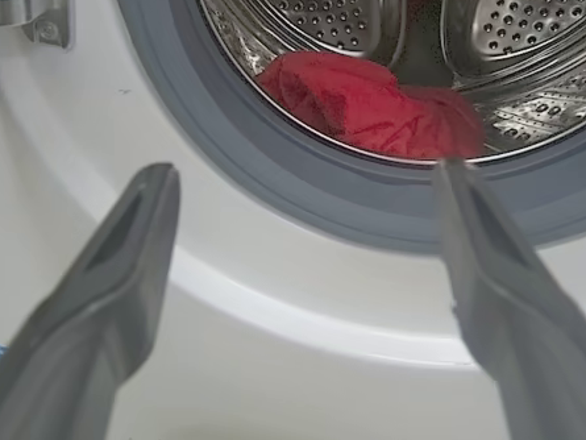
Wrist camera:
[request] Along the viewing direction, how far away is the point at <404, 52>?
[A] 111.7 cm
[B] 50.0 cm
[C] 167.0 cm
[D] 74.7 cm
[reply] D
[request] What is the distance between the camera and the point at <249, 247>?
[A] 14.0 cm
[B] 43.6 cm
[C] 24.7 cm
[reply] B
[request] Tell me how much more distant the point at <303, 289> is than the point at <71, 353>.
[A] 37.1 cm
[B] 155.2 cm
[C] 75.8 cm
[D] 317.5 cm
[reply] A
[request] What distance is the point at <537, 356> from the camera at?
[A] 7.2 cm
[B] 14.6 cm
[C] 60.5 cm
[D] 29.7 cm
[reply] A
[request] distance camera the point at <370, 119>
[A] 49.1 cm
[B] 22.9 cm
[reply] A
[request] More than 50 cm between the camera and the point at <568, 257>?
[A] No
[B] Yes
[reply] A
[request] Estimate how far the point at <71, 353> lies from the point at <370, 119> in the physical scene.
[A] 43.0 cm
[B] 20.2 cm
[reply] A
